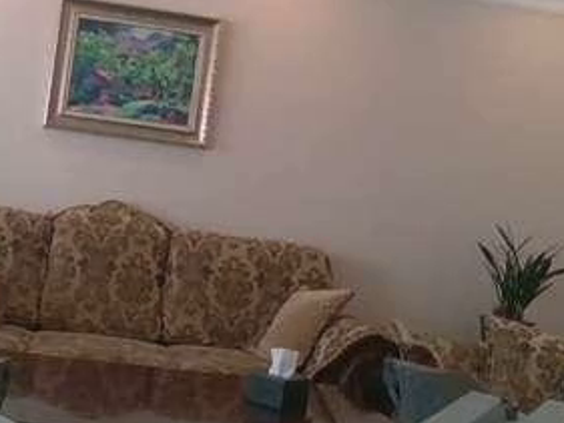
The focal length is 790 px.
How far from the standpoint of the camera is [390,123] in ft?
13.170

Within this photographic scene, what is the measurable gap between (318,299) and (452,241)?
109.5 centimetres

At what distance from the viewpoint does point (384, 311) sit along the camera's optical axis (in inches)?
156.57

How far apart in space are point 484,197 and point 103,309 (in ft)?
6.540

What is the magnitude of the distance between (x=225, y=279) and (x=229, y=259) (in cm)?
9.3

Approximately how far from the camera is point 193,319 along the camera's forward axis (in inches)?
134.63

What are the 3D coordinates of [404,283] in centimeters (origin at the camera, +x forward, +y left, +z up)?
(400.8, -58.6, -35.2)

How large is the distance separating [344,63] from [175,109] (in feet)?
2.865

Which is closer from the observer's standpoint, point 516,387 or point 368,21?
point 516,387

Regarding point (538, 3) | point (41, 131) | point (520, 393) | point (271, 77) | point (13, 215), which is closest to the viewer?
point (520, 393)

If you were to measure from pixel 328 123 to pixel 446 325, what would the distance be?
113.8cm

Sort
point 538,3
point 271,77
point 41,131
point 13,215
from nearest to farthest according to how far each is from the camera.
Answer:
point 13,215, point 41,131, point 271,77, point 538,3

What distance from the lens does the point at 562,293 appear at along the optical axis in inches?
165.18

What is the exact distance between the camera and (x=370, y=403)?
239.1 centimetres

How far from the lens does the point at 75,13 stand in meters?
3.633

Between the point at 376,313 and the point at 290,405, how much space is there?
194.9cm

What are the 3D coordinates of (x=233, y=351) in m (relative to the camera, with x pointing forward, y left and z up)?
(3.396, 0.214, -0.601)

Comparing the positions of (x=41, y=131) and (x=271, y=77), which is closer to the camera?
(x=41, y=131)

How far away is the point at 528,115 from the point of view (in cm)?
418.8

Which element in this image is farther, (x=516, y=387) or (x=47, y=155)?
(x=47, y=155)

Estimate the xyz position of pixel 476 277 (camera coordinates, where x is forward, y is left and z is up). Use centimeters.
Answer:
(408.9, -94.6, -32.5)

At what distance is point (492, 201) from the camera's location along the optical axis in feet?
13.534

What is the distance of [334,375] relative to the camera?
2985 millimetres
